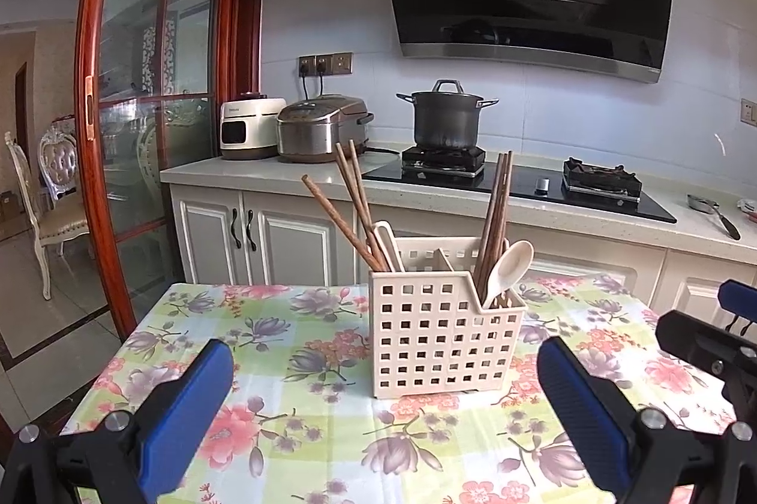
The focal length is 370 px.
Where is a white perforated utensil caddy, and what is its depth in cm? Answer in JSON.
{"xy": [435, 341], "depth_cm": 32.9}
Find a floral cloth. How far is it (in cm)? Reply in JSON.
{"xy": [315, 495], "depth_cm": 24.2}
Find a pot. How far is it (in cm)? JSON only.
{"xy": [445, 116], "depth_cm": 95.2}
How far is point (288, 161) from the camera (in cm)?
119.4
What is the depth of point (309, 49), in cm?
140.6
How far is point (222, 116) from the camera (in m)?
1.22
